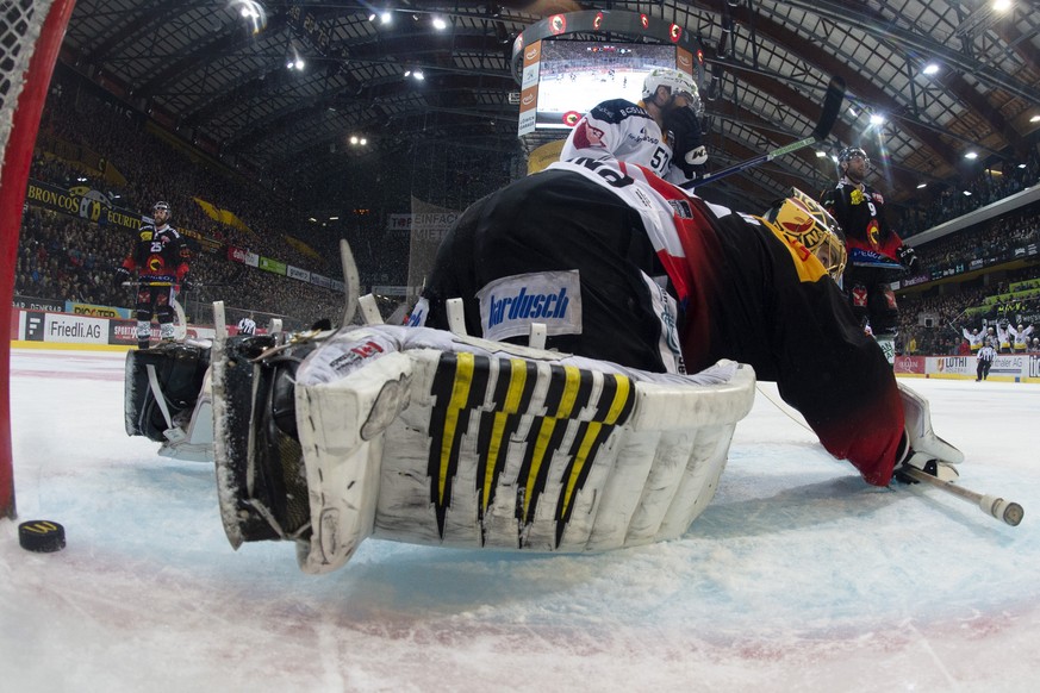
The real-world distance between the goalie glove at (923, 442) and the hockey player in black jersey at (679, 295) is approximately 0.80m.
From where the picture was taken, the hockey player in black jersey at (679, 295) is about 1.85m away.
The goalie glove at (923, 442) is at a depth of 2.11m.
